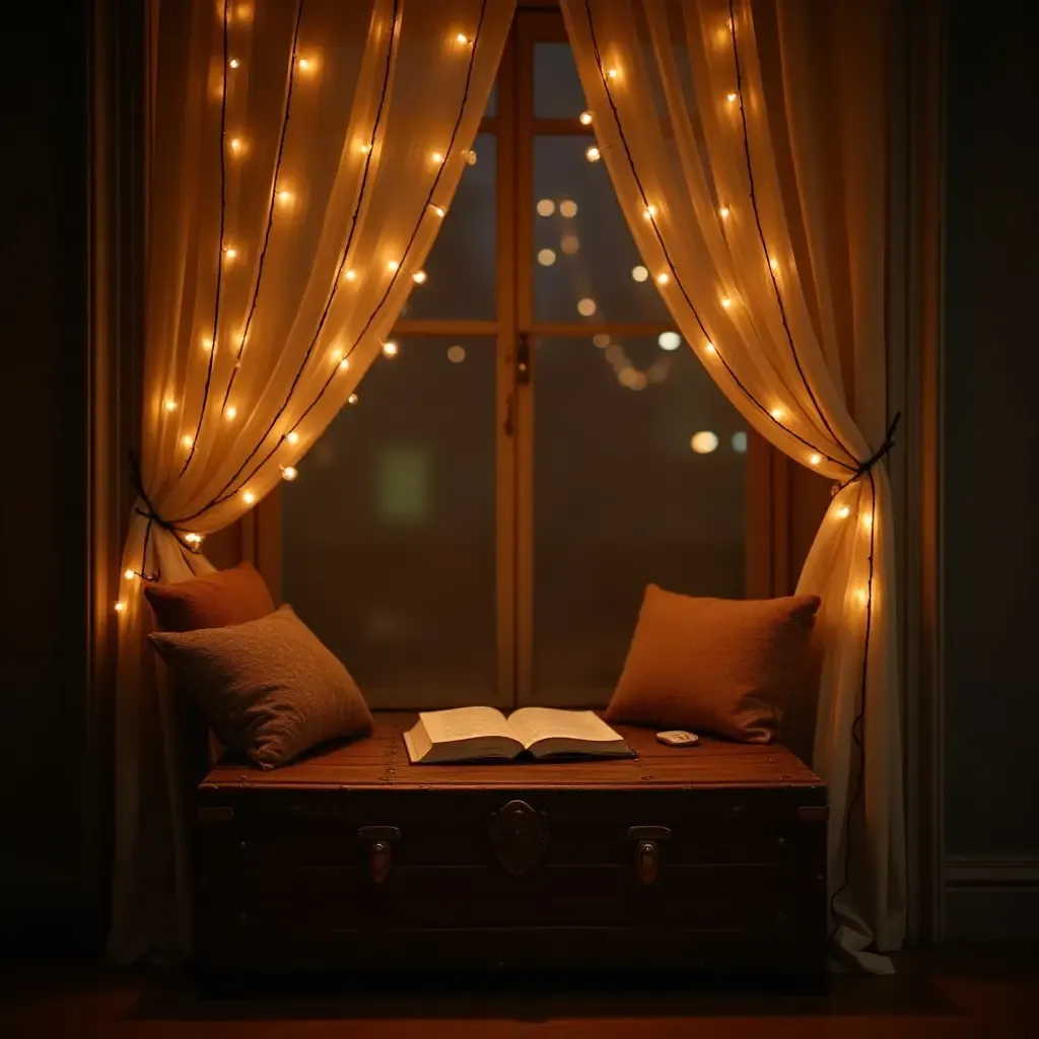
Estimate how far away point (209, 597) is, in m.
2.645
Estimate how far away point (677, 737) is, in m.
2.723
